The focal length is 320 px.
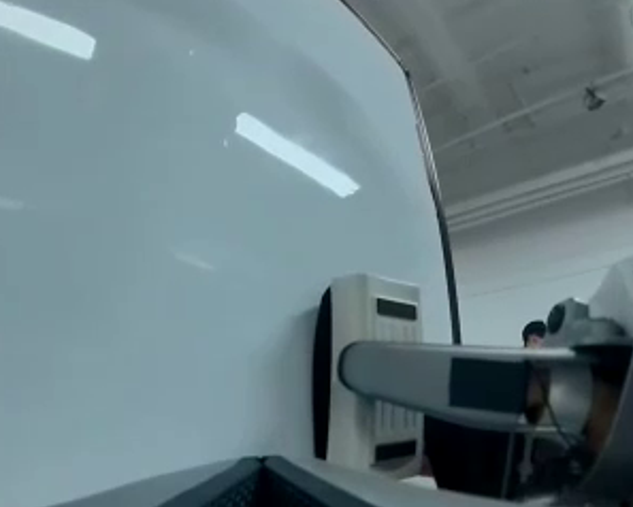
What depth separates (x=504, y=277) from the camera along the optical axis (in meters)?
2.774

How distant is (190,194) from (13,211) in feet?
0.286

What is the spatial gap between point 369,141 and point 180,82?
214 mm

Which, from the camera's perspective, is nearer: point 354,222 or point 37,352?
point 37,352

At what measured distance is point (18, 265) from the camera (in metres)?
0.091

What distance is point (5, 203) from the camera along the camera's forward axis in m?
0.092

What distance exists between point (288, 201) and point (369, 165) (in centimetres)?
13.7

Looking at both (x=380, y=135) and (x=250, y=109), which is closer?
(x=250, y=109)

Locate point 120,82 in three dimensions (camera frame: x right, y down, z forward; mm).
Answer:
(-101, -97, 145)

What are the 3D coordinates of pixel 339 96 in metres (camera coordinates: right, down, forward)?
(0.028, -0.159, 0.321)

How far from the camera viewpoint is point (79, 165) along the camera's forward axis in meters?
0.120

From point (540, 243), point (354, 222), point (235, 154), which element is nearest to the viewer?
point (235, 154)

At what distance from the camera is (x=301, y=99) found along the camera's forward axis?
26.6 cm

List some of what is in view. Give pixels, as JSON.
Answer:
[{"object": "eraser", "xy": [348, 314]}]

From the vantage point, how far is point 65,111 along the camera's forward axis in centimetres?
11.9

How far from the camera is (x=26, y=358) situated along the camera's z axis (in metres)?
0.086

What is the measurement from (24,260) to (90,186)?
0.045 m

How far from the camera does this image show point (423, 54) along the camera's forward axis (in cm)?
239.0
